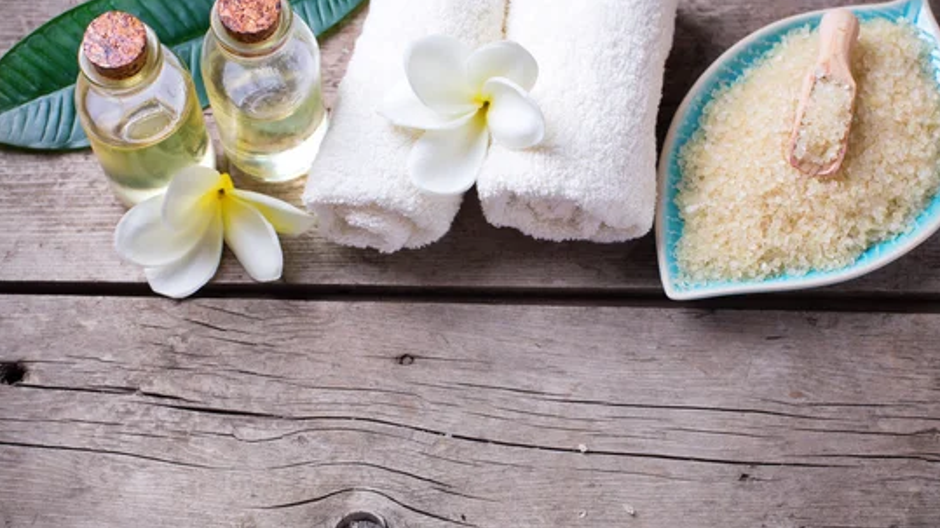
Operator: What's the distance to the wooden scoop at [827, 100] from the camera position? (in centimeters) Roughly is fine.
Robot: 58
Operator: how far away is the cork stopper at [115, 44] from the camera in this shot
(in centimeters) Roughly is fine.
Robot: 53
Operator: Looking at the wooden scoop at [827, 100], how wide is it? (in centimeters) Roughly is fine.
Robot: 2
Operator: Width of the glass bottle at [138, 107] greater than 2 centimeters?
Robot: yes
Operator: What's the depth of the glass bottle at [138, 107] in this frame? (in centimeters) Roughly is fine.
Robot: 56
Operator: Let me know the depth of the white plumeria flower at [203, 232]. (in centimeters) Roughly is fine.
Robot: 60
